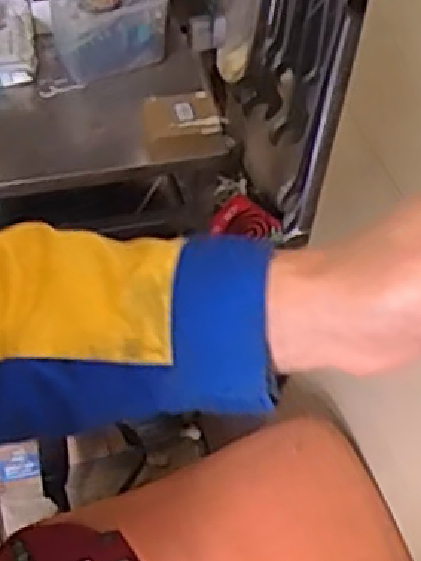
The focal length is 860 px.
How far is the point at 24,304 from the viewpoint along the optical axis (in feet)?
1.37

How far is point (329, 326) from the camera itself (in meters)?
0.39

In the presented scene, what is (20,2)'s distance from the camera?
131.0cm

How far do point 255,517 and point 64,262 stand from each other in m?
0.68

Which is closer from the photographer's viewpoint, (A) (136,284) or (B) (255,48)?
(A) (136,284)

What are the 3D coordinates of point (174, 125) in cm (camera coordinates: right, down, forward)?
(-4.9, -21.1, 116.7)

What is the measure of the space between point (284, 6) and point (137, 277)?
722 millimetres

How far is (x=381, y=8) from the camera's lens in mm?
756

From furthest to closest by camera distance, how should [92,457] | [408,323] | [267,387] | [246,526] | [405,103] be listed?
[92,457] → [246,526] → [405,103] → [267,387] → [408,323]

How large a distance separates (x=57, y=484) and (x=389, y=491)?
0.90 m

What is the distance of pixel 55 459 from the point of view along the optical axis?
5.236 ft

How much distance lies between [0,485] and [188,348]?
1.45 metres

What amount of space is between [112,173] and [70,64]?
0.22 meters

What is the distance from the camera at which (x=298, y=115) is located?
1.18 meters

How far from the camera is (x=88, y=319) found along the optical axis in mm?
403

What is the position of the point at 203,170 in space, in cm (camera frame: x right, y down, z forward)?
(-1.1, -15.6, 121.4)

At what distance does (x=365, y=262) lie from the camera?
376 millimetres

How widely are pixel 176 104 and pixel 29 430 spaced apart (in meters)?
0.80

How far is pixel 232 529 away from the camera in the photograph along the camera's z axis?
1.06 meters

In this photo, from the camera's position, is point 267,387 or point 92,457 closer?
point 267,387

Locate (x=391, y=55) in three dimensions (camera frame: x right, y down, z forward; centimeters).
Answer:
(15.7, -19.5, 74.9)

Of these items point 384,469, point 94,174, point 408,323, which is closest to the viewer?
point 408,323

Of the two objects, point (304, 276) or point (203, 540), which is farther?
point (203, 540)
